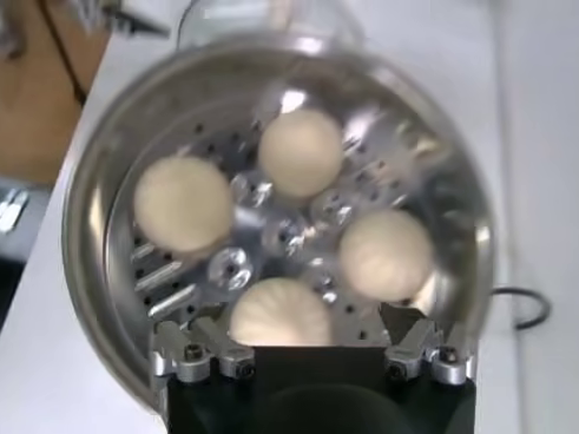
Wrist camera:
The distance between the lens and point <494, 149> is 58 cm.
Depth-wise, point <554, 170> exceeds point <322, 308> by 29 cm.
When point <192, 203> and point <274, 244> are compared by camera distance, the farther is point <274, 244>.
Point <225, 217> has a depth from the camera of 30 cm.
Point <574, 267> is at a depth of 53 cm.
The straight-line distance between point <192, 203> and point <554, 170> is 55 cm.
